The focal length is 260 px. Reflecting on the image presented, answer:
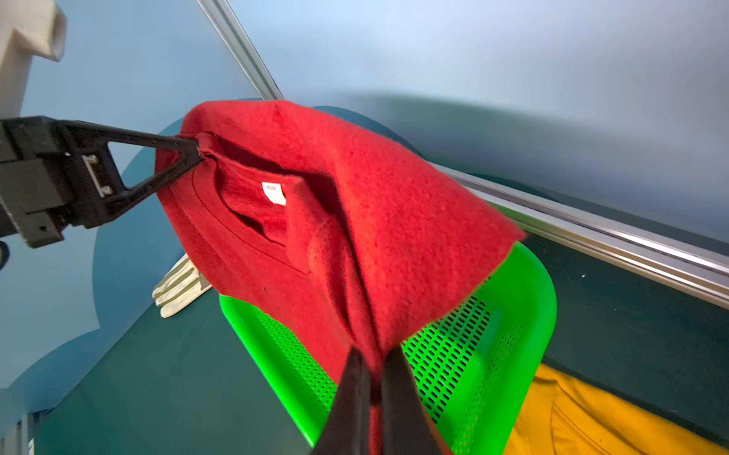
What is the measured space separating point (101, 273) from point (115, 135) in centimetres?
45.6

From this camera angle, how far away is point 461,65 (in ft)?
0.944

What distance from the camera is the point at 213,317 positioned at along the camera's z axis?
0.471m

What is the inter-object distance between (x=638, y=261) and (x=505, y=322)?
0.497 feet

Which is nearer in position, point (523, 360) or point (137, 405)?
point (523, 360)

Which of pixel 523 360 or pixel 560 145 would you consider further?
pixel 560 145

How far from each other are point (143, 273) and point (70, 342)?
15.0cm

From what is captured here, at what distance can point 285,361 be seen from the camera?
30.7cm

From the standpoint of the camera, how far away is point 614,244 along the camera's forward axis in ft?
0.926

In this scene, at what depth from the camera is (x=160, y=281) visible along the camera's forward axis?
54.3 cm

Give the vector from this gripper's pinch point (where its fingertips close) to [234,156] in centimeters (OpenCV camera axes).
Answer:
(-11.2, -10.3, 12.8)

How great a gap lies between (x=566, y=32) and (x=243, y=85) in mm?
527

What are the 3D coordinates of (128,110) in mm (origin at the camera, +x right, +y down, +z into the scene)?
(-377, -166, 411)

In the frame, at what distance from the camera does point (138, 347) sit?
1.610ft

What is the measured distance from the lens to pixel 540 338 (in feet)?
0.751

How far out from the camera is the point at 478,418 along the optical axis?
0.231 m

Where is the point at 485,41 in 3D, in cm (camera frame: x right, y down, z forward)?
(12.4, -16.7, 25.6)

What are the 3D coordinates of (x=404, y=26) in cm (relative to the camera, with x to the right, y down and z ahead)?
(4.9, -21.1, 29.6)

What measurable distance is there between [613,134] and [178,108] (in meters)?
0.617

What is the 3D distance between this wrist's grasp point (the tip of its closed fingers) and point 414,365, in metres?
0.260

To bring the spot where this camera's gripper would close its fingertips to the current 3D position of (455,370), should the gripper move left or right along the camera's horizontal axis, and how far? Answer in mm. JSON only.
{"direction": "right", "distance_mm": 112}

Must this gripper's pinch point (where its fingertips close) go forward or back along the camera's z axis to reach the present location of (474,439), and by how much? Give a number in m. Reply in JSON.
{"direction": "forward", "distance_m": 0.118}

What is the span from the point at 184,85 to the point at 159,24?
8.2 cm

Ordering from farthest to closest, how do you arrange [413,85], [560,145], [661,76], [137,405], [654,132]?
[137,405] > [413,85] > [560,145] > [654,132] > [661,76]

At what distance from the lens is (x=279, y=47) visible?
457 mm

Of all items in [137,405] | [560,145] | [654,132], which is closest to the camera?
[654,132]

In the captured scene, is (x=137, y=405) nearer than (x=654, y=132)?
No
